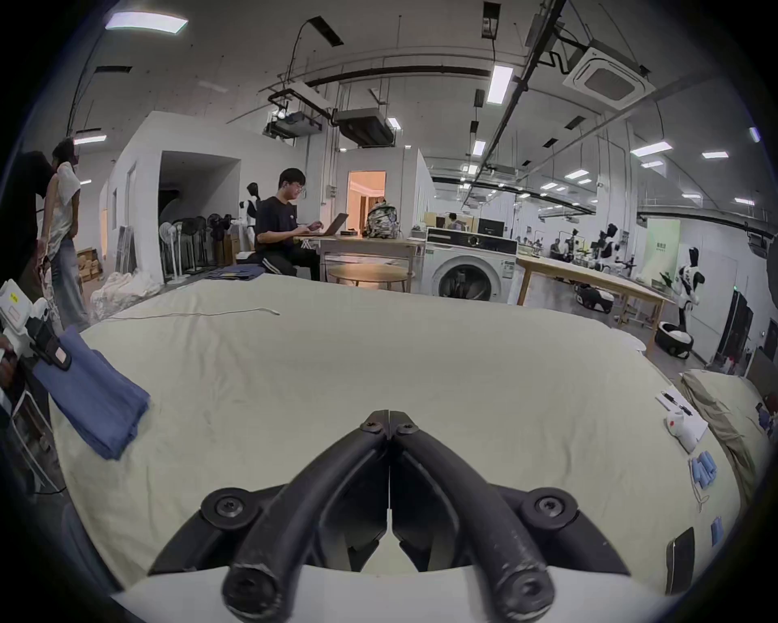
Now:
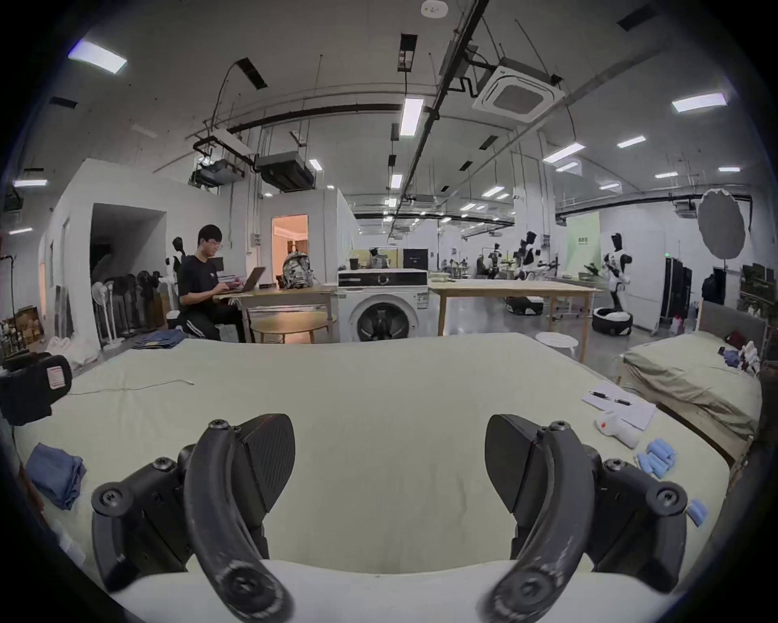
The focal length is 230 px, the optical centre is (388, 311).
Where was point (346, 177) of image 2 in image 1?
[425, 139]
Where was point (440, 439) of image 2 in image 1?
[544, 403]
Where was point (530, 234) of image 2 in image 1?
[612, 226]
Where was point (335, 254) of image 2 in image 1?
[411, 213]
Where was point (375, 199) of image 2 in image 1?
[454, 164]
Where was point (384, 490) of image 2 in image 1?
[498, 445]
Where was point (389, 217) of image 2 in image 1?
[466, 184]
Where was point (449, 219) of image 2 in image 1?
[527, 195]
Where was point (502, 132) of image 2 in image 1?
[590, 114]
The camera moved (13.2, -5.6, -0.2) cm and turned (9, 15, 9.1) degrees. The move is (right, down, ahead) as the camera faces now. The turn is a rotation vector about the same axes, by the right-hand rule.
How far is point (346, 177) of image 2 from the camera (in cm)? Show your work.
In image 1: (425, 139)
Lens distortion: too large to triangulate
Estimated depth ≈ 804.2 cm
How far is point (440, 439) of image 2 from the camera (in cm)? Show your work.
In image 1: (544, 403)
Lens distortion: too large to triangulate
Estimated depth ≈ 40.6 cm
